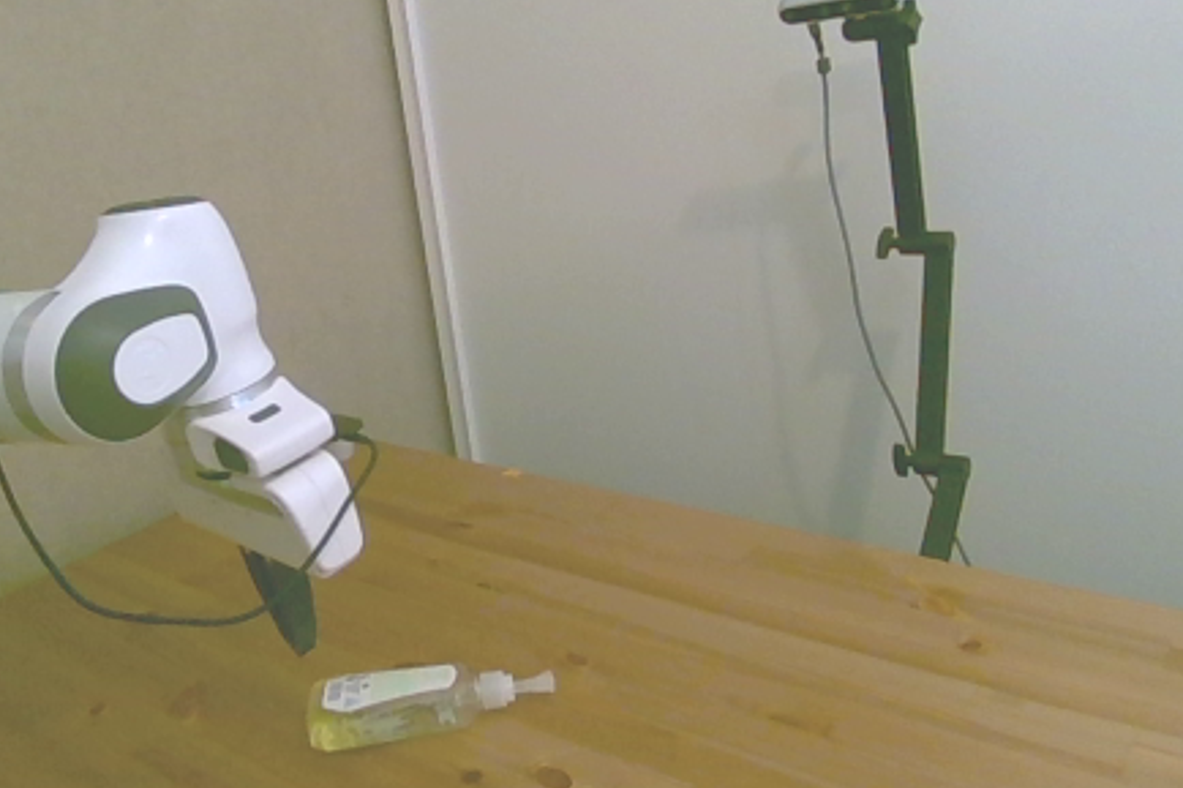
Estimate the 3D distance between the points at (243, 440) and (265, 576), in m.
0.148
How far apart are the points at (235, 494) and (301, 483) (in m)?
0.090
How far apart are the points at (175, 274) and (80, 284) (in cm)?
5.7
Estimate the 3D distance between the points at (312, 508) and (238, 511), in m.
0.093
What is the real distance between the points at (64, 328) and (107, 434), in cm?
6.6
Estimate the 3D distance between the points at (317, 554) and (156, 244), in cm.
22.0
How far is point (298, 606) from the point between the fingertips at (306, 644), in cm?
4.3
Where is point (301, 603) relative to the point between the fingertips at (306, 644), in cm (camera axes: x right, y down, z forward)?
0.0, -3.7, -2.4
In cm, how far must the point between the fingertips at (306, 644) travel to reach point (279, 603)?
4.6
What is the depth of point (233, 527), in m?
0.768
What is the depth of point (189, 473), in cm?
79.4
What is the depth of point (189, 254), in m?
0.672
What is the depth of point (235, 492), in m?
0.748
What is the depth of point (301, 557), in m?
0.707
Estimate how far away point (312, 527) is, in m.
0.683
